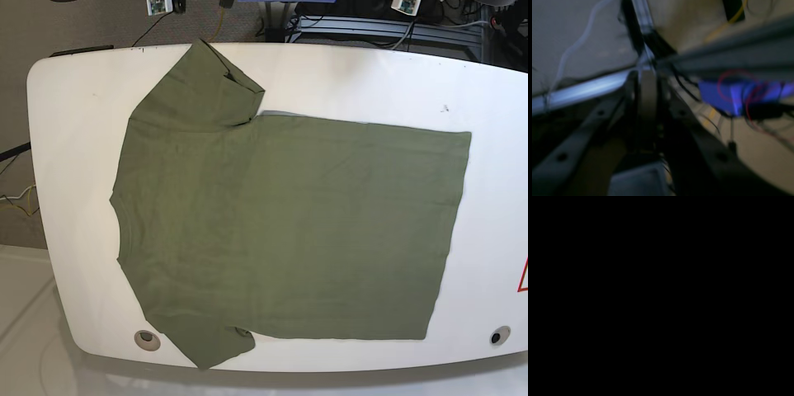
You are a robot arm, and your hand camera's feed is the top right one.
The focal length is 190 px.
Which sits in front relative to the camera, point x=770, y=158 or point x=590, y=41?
point x=590, y=41

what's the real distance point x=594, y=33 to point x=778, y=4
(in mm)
392

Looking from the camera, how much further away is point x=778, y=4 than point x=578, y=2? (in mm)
85

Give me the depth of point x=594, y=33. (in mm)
359

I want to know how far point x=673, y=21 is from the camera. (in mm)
382

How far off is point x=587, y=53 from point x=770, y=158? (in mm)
492

